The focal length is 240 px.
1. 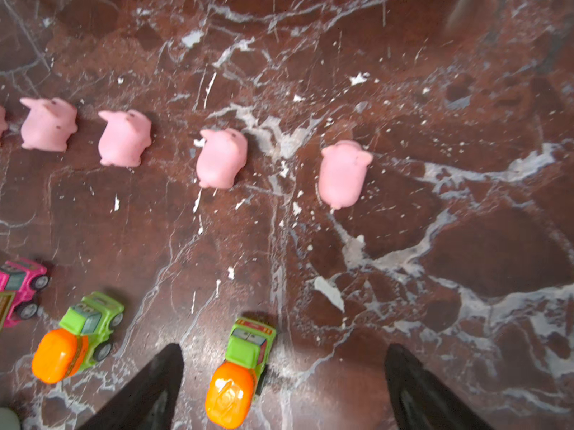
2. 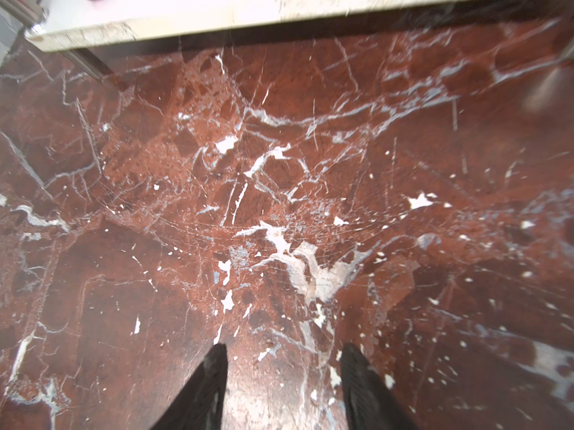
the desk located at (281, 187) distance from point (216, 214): 2.3 in.
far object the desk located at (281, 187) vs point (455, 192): The desk located at (281, 187).
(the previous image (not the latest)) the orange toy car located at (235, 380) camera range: 5.4 in.
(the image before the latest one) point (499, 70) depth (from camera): 7.3 in.
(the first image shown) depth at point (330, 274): 6.9 in.
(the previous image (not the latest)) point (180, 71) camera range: 8.7 in.
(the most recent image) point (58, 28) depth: 9.2 in.
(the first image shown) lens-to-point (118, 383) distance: 7.1 in.
